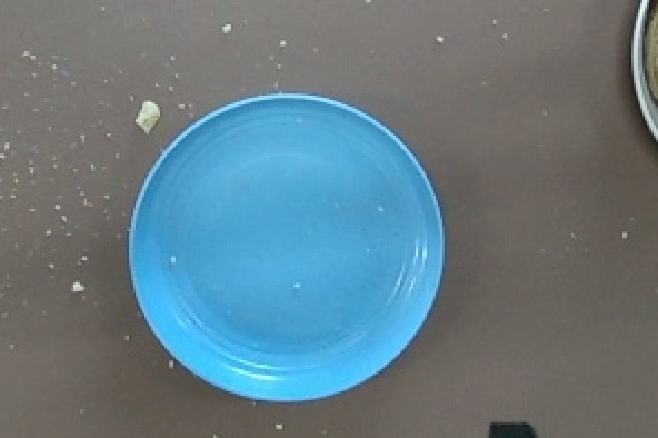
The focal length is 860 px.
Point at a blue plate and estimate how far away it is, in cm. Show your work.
Position in the image: (287, 223)
Edge pixels: (139, 198), (434, 296)
Span in the image = √((434 − 139)² + (296 − 198)²) = 311 px
True span ≈ 19.7 cm
Distance from the camera = focal length × true span / span in the image = 860 × 19.7 / 311 = 54.5 cm
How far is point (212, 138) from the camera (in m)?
0.542
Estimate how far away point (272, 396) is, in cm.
55.0
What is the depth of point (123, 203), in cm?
55.8
